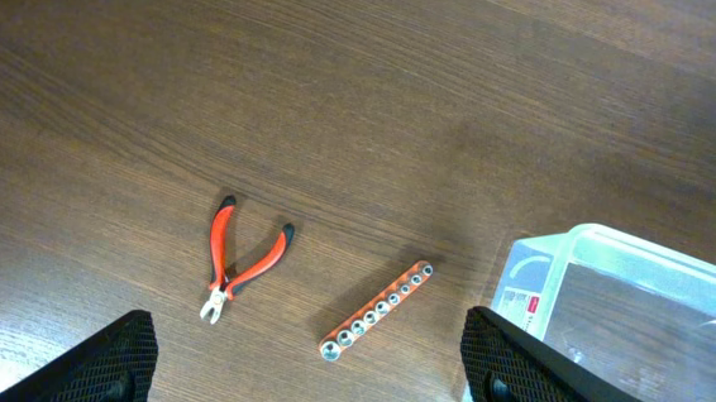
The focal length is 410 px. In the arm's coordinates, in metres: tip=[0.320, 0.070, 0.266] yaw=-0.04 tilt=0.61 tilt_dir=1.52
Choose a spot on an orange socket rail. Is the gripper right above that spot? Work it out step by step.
Orange socket rail: at (385, 302)
Where the gripper would land: (306, 269)
Gap right in the picture ≈ 0.069 m
Gap up in the picture ≈ -0.027 m
Picture right, in the arm's axes = (cos(yaw), sin(yaw)) = (cos(-0.04), sin(-0.04)) = (0.999, -0.040)
Picture up, in the arm's axes = (-sin(yaw), cos(yaw)) = (0.040, 0.999)
Move = gap right × picture right + gap up × picture up = 0.069 × (0.999, -0.040) + (-0.027) × (0.040, 0.999) = (0.068, -0.030) m
Goal = tip + move = (0.320, 0.070) + (0.068, -0.030) = (0.388, 0.040) m
Distance to move = √(0.068² + (-0.030)²) = 0.074 m
Lined up (within 0.02 m)? 0.074 ≥ 0.02, so no
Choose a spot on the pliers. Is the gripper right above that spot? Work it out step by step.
Pliers: at (225, 290)
Where the gripper would land: (306, 269)
Gap right in the picture ≈ -0.070 m
Gap up in the picture ≈ -0.018 m
Picture right, in the arm's axes = (cos(yaw), sin(yaw)) = (cos(-0.04), sin(-0.04)) = (0.999, -0.040)
Picture up, in the arm's axes = (-sin(yaw), cos(yaw)) = (0.040, 0.999)
Move = gap right × picture right + gap up × picture up = -0.070 × (0.999, -0.040) + (-0.018) × (0.040, 0.999) = (-0.071, -0.015) m
Goal = tip + move = (0.320, 0.070) + (-0.071, -0.015) = (0.249, 0.055) m
Distance to move = √((-0.071)² + (-0.015)²) = 0.073 m
Lined up (within 0.02 m)? 0.073 ≥ 0.02, so no
